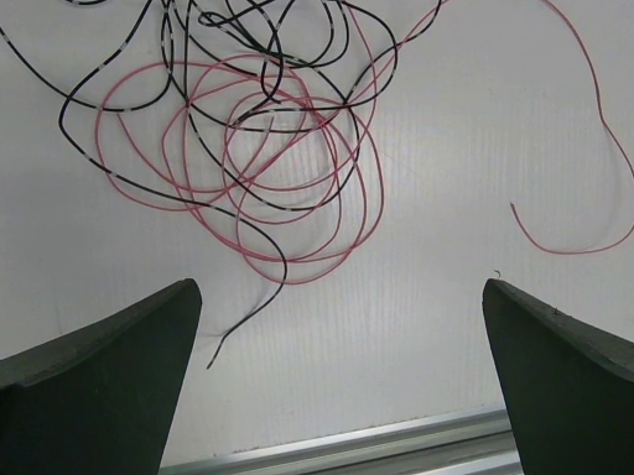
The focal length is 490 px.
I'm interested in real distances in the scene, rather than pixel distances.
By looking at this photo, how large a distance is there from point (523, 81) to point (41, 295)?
0.986 ft

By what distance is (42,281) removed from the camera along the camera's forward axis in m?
0.253

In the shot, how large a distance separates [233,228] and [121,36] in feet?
0.361

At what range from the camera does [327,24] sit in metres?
0.263

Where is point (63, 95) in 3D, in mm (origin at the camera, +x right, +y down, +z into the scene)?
(-123, -69, 241)

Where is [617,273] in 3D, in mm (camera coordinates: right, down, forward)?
(218, 27, 338)

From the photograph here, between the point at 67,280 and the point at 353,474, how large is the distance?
0.692ft

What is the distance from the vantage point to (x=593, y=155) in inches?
12.46

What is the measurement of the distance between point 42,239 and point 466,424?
28.4 cm

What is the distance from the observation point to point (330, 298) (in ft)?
0.953

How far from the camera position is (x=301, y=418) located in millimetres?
300

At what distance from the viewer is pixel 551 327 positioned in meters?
0.100

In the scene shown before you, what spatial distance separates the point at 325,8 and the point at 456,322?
0.206m

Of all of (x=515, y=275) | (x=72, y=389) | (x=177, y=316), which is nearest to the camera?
(x=72, y=389)

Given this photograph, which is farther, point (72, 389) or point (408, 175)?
point (408, 175)

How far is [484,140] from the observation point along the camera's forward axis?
11.66 inches

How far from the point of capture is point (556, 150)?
309mm

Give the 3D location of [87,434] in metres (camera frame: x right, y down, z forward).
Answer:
(-0.041, 0.035, 0.089)

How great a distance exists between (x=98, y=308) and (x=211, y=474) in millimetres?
120

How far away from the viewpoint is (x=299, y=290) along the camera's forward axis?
28.5 centimetres

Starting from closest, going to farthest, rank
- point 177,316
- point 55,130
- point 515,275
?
1. point 177,316
2. point 55,130
3. point 515,275

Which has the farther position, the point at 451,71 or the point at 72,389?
the point at 451,71

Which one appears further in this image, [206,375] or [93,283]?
[206,375]
